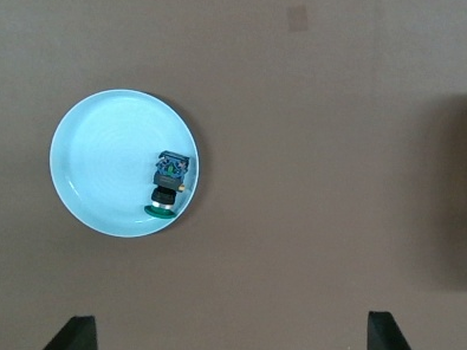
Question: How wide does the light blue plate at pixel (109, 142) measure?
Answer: 18.2 centimeters

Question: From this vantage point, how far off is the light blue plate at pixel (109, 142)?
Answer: 57.2 centimeters

